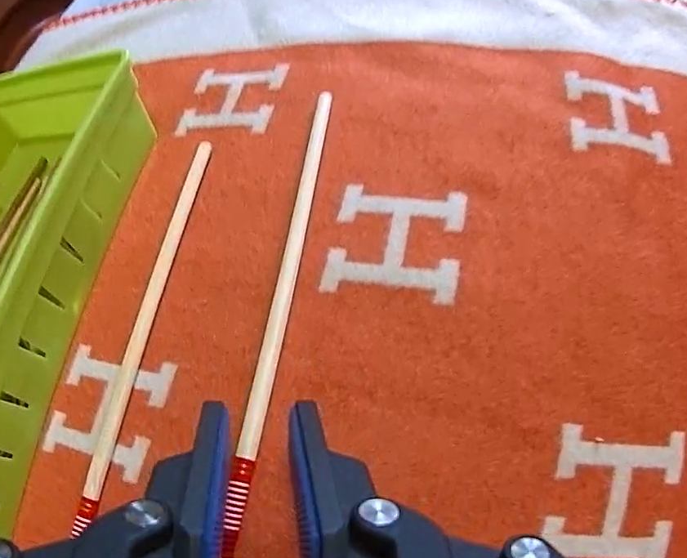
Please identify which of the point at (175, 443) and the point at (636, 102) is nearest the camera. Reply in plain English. The point at (175, 443), I think.
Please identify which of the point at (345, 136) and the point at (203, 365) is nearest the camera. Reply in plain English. The point at (203, 365), I think.
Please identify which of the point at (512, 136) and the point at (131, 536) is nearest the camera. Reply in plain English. The point at (131, 536), I think.
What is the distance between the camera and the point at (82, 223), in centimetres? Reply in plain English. I'd estimate 17.3 cm.
